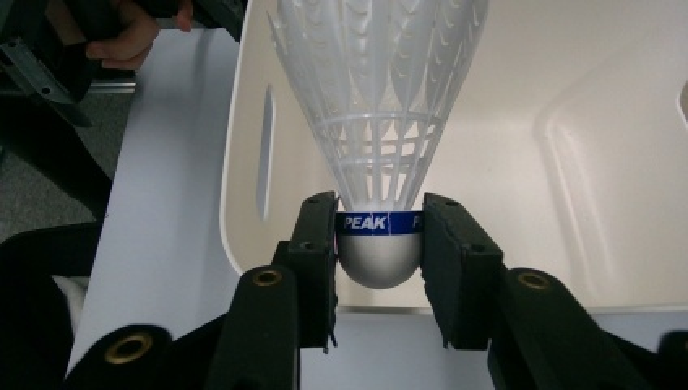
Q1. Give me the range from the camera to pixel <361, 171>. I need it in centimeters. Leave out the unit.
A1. 9.2

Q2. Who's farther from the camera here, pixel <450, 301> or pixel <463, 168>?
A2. pixel <463, 168>

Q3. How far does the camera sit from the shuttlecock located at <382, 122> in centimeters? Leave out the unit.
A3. 8.7

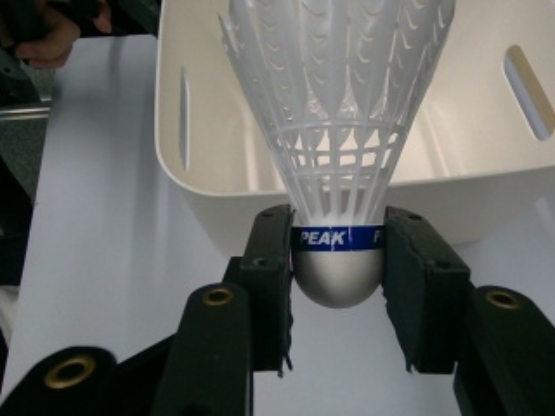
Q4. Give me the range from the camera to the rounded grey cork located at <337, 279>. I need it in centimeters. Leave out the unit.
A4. 9.3

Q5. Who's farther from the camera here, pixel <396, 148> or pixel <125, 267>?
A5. pixel <125, 267>

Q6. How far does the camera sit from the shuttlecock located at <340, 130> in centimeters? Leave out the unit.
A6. 8.5

